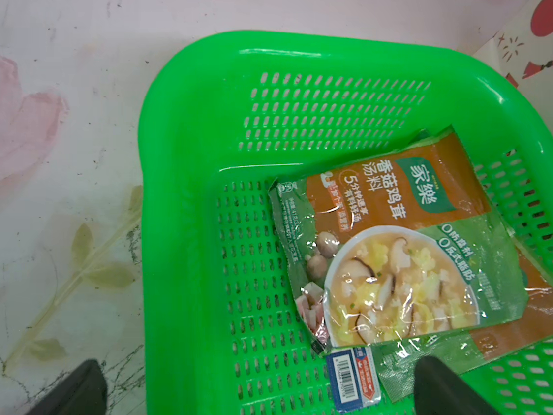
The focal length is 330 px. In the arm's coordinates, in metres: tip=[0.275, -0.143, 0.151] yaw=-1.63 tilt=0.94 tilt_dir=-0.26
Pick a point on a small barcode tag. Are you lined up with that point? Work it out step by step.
Small barcode tag: pixel (350, 377)
Spot straight below the gripper: (209, 366)
Error right in the image ≈ 0.097 m
Error up in the image ≈ -0.008 m
Image right, in the arm's axes = (cos(yaw), sin(yaw)) = (cos(-1.63), sin(-1.63)) = (-0.059, -0.998)
Image up, in the arm's axes = (-sin(yaw), cos(yaw)) = (0.998, -0.059)
Move = error right × image right + error up × image up = 0.097 × (-0.059, -0.998) + (-0.008) × (0.998, -0.059) = (-0.014, -0.096) m
Target = tip + move = (0.275, -0.143) + (-0.014, -0.096) = (0.261, -0.239) m
Length of the move = √((-0.014)² + (-0.096)²) = 0.097 m
Lined up (within 0.02 m)? 0.097 ≥ 0.02, so no
